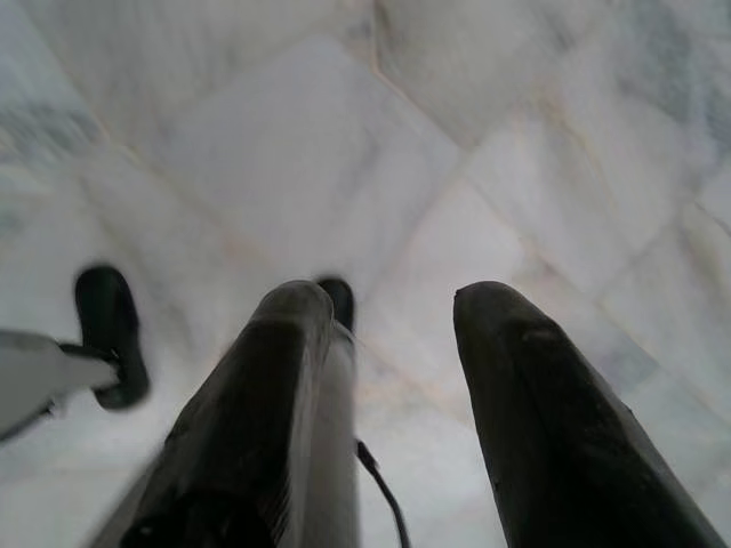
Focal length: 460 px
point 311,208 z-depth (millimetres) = 621
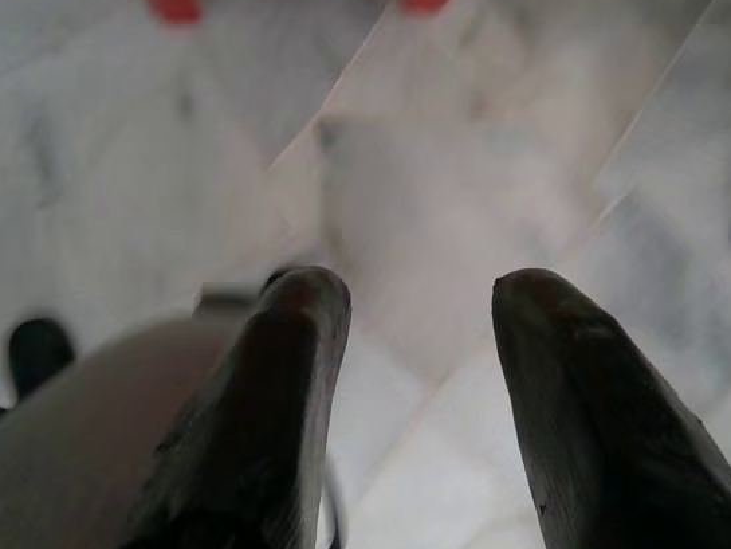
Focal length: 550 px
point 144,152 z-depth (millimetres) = 609
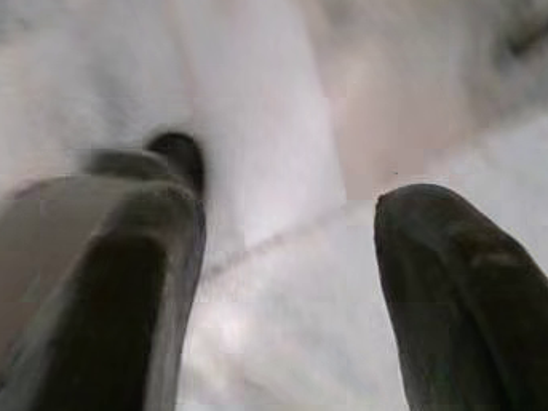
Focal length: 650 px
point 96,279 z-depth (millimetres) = 65
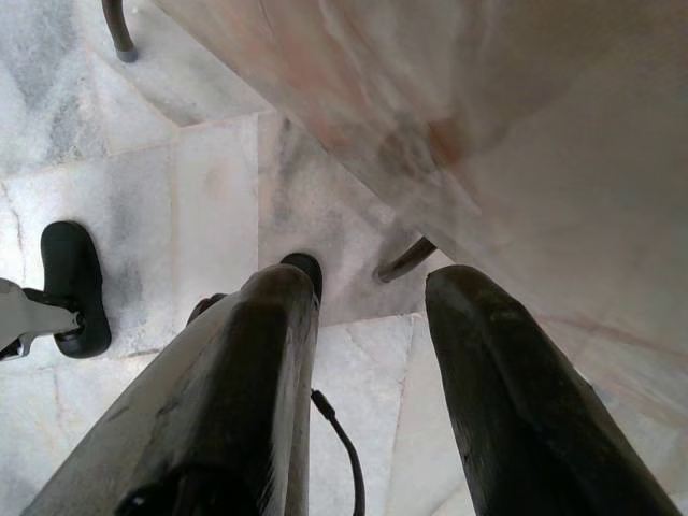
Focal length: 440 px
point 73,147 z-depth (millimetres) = 608
